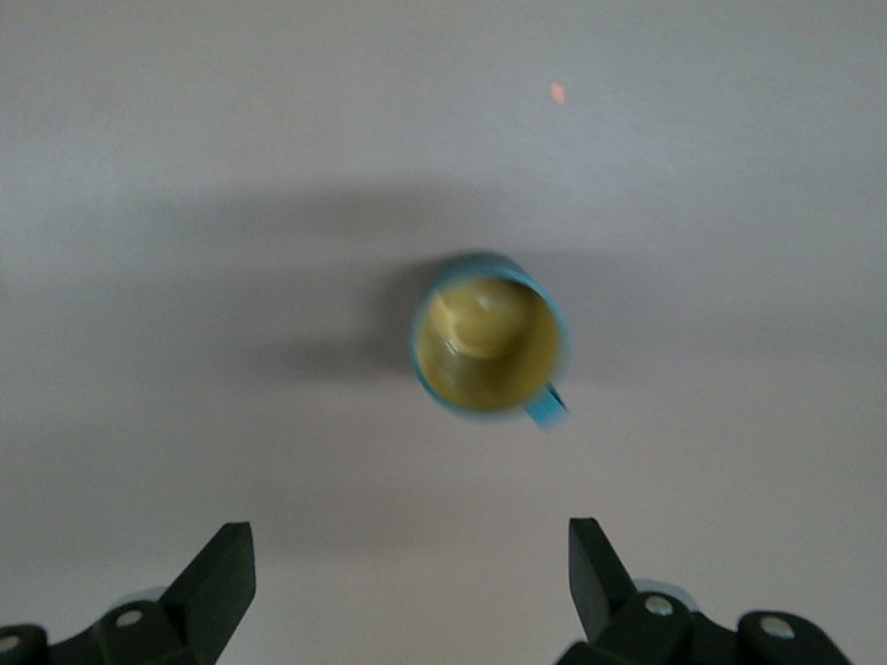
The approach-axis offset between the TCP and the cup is 214 millimetres.
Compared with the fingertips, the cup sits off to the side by 42 millimetres to the right.
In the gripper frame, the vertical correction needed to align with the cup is 32 millimetres up.
